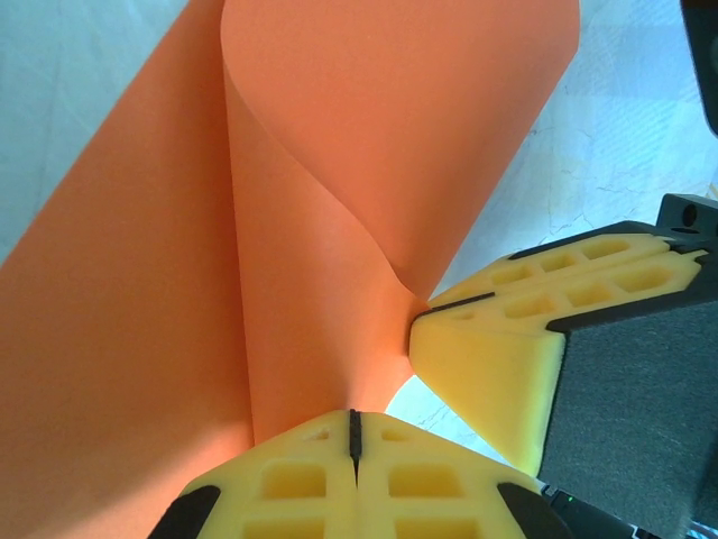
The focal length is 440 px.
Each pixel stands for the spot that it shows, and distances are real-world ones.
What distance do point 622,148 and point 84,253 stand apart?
0.25m

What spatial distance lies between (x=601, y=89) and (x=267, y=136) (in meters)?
0.17

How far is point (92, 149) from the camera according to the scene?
6.0 cm

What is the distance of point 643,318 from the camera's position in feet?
0.26

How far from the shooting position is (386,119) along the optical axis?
9.7 cm

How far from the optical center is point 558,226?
19.6 centimetres

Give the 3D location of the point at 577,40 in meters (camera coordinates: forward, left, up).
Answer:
(0.149, -0.077, 0.079)

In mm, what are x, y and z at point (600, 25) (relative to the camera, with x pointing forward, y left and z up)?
(159, -91, 90)

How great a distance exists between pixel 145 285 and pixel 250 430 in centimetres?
4.6

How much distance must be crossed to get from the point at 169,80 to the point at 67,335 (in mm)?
41

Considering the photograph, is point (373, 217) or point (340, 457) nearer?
point (340, 457)

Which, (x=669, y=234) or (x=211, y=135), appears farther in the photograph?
(x=669, y=234)

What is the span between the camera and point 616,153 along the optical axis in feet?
0.73

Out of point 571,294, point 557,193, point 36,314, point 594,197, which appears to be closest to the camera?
point 36,314

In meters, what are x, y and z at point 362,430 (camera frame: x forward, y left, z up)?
(0.080, -0.002, -0.029)

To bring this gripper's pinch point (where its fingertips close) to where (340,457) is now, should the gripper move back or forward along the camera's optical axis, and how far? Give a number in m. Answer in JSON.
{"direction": "back", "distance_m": 0.022}

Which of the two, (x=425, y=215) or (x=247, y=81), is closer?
(x=247, y=81)

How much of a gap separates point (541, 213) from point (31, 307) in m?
0.17

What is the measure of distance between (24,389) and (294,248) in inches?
1.81

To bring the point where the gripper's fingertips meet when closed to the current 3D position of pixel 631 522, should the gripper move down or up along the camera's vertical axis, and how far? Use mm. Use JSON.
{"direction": "down", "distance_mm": 18}

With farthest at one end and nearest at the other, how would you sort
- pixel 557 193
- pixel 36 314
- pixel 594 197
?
pixel 594 197 → pixel 557 193 → pixel 36 314

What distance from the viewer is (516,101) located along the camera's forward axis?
0.440ft

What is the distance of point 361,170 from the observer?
0.10 m

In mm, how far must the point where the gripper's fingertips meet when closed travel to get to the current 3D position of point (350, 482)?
29

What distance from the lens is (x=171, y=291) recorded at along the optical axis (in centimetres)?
7.5

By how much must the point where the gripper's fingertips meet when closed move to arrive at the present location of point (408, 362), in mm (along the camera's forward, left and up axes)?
(28, -15, 10)

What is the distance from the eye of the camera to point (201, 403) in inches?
3.45
